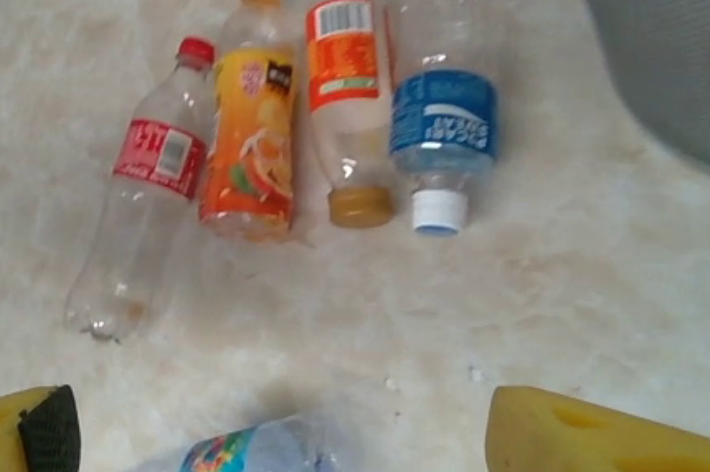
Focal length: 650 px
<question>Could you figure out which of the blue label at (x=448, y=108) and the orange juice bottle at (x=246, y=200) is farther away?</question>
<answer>The orange juice bottle is further.</answer>
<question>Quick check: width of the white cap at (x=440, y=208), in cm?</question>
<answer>About 2.9 cm, judging by the image.</answer>
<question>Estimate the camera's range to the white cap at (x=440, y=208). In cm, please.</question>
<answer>Close to 36.4 cm.</answer>
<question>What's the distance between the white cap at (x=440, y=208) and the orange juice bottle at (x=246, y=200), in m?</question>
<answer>About 0.123 m, straight-line.</answer>
